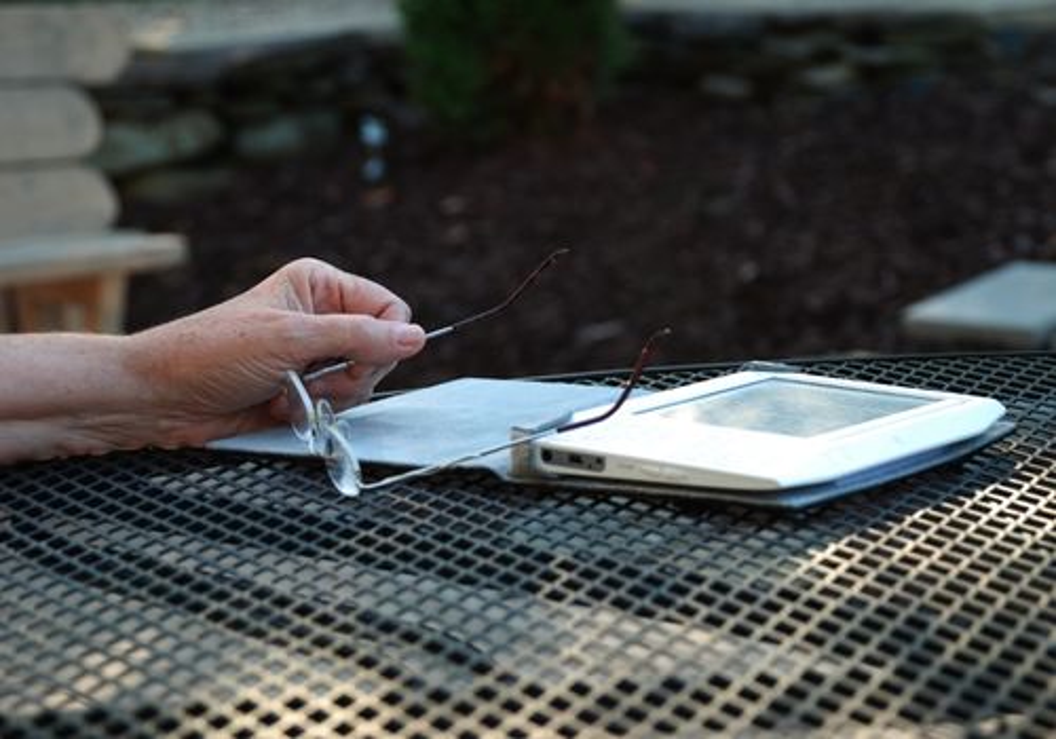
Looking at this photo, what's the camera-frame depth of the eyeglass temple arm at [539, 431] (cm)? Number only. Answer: 96.7
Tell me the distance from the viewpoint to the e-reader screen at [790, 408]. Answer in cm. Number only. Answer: 98.8
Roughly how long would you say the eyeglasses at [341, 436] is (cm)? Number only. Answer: 15.3
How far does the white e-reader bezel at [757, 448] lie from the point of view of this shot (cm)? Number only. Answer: 93.7
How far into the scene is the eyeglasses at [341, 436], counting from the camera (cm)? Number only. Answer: 98.9
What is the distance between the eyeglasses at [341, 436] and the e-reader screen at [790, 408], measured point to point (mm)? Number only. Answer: 176
